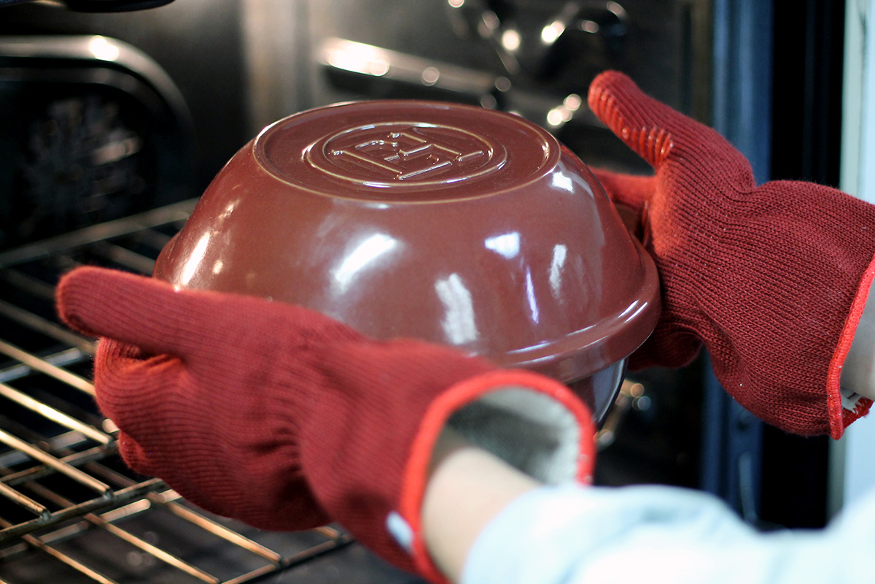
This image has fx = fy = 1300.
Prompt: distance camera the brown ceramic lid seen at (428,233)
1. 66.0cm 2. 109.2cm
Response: 1

